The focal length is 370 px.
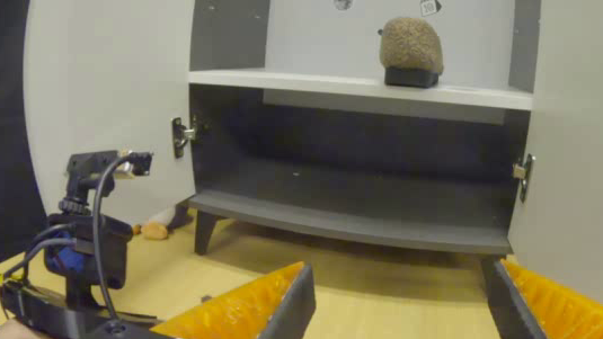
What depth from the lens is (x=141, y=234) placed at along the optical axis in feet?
2.078

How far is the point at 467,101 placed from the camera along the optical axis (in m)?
0.344

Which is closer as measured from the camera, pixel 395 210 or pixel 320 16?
pixel 395 210

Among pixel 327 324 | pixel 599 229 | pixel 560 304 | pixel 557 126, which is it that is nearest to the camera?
pixel 560 304

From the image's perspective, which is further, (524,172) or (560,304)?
(524,172)

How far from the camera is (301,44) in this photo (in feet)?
2.306

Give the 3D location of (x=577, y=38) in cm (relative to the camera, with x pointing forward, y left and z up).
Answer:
(19.9, -20.8, 11.3)

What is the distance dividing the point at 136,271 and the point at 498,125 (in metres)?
0.676

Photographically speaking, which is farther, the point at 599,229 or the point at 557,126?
the point at 557,126

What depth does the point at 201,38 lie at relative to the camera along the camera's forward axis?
0.513 m

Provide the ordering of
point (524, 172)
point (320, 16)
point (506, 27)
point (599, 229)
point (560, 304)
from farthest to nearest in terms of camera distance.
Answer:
point (320, 16)
point (506, 27)
point (524, 172)
point (599, 229)
point (560, 304)

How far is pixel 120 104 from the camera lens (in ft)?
1.233

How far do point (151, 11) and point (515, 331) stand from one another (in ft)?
1.565

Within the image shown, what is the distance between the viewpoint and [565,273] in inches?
7.98

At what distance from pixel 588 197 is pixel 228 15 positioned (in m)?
0.597

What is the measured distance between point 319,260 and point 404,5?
542mm

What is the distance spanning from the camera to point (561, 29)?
229 mm

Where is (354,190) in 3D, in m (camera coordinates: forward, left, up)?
(0.546, -0.080, -0.037)

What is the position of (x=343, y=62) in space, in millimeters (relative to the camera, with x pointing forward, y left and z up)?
(683, -77, 239)

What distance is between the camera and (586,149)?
7.43 inches

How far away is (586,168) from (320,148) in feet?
1.775

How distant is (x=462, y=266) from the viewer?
1.656ft

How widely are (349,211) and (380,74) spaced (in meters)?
0.337
